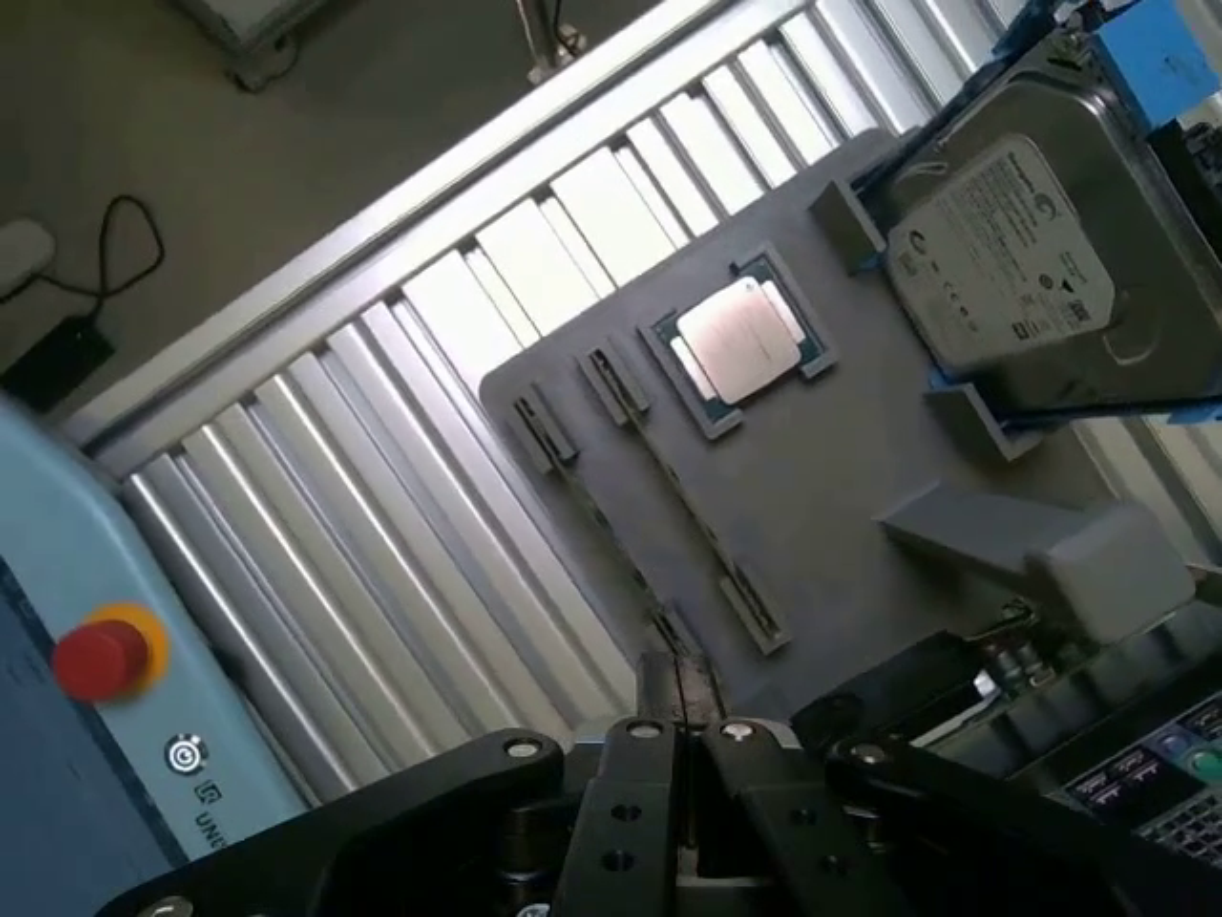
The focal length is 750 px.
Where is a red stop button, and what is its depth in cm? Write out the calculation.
Location: (100, 656)
Opposite edges: (100, 621), (100, 700)
Apparent size = 700 − 621 = 79 px
Actual size ≈ 2.9 cm
Depth = focal length × actual size / apparent size = 750 × 2.9 / 79 = 27.5 cm
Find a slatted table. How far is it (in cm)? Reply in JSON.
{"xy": [382, 497], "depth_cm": 33.8}
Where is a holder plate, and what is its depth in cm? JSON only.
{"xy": [841, 478], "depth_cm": 32.1}
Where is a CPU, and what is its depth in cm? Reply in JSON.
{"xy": [745, 341], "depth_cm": 30.6}
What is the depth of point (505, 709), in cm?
33.8
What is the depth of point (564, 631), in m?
0.336
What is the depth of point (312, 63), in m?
1.204
